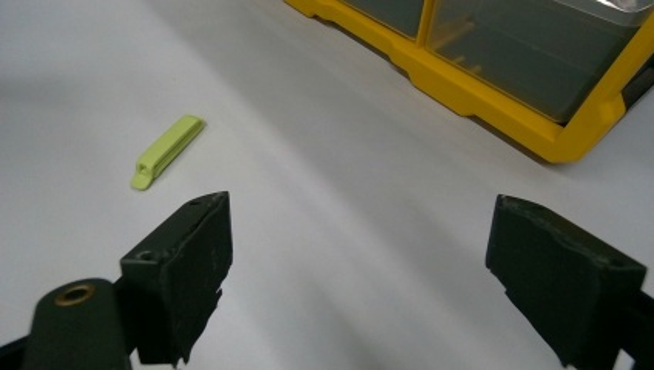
Q: Distance from the spot at column 99, row 114 to the small yellow-green clip at pixel column 165, row 151 in cm?
A: 9.1
Q: How far are the spot at column 608, row 119 and the spot at column 222, row 256 from each other in cm?
A: 20.6
Q: Please determine whether the spot at column 426, row 23 is closer to the camera than the spot at column 608, row 119. Yes or no?
A: No
Q: Guess how far the small yellow-green clip at pixel column 165, row 151 is from the lens. Measure in cm.
A: 22.3
Q: Measure how far the spot at column 207, row 70 and the spot at column 426, row 23 are from each other. Measure in cm.
A: 18.8
Q: Checking: how far is the spot at column 315, row 353 from the spot at column 468, row 150 in cm?
A: 16.3
